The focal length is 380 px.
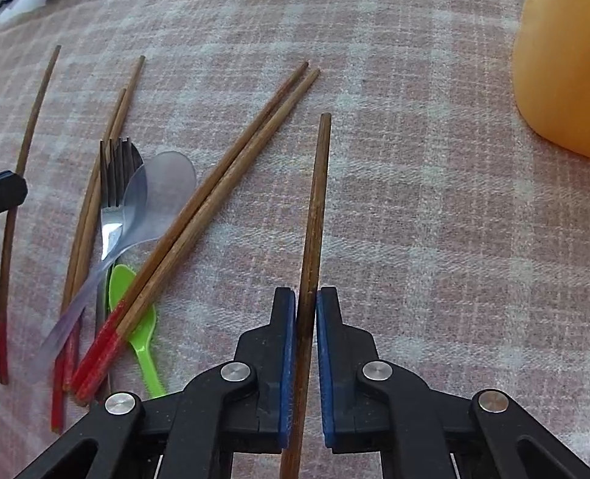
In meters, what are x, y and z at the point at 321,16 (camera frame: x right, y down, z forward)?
(0.016, -0.141, 0.207)

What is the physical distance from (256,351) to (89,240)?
155 mm

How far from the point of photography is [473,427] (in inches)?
2.47

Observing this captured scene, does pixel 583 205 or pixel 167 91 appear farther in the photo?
pixel 167 91

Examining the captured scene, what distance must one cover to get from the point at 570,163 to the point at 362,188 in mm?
113

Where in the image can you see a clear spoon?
(155, 193)

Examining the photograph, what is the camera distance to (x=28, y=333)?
190 millimetres

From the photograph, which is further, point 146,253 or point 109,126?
point 109,126

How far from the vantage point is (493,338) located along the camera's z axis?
142 mm

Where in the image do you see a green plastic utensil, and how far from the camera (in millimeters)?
(146,327), 170 millimeters

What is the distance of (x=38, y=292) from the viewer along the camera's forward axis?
0.196m

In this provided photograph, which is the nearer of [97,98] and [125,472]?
[125,472]

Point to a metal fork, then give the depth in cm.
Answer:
(115, 187), 19.2 cm

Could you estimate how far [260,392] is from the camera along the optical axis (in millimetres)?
77

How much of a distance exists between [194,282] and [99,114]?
144 mm

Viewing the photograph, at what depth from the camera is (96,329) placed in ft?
0.580

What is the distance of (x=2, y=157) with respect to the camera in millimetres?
241

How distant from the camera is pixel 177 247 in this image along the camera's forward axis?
0.574 feet

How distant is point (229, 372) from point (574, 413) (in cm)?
15.6

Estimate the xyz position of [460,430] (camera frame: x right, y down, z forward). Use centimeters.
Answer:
(3.3, 4.0, 6.4)
